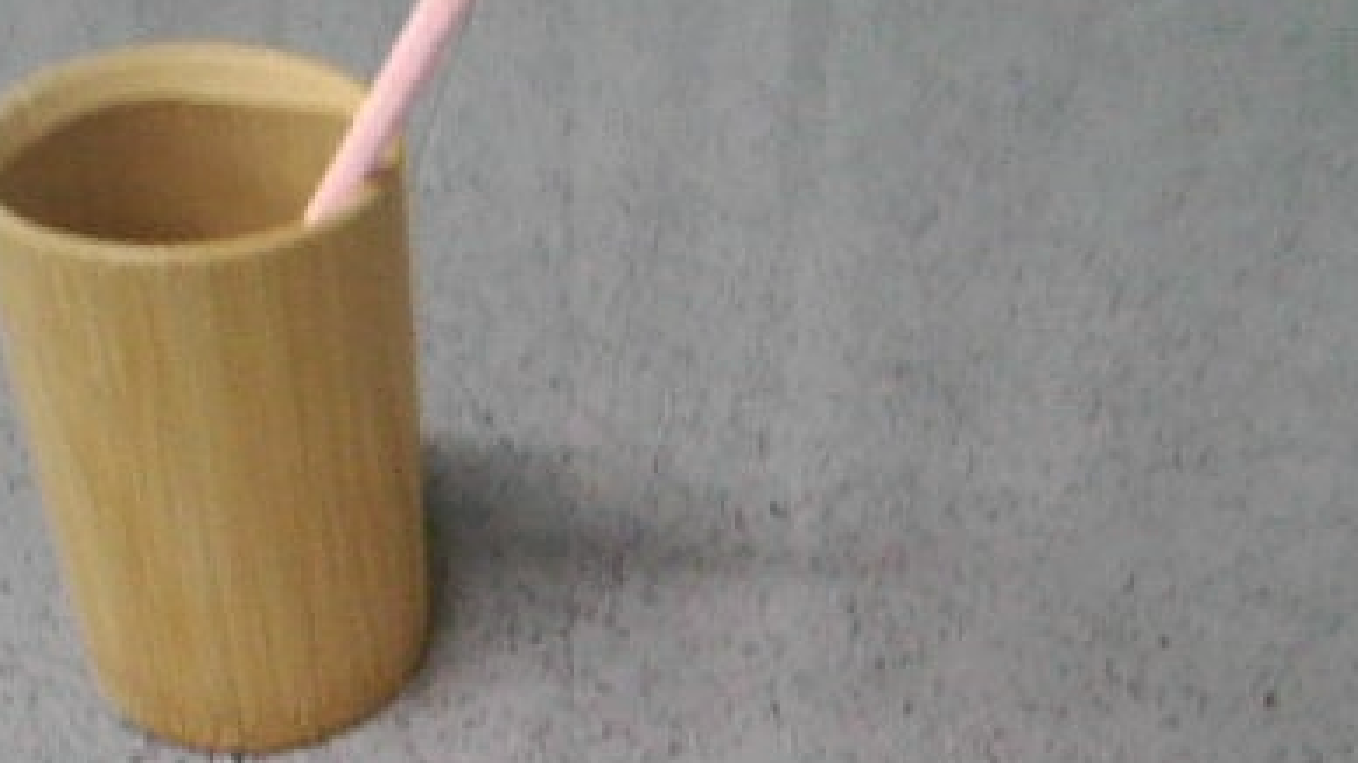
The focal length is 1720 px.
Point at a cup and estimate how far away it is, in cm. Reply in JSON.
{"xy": [208, 351], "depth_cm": 31.1}
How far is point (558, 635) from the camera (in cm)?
41.4
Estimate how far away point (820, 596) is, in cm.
42.3
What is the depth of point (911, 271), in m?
0.529
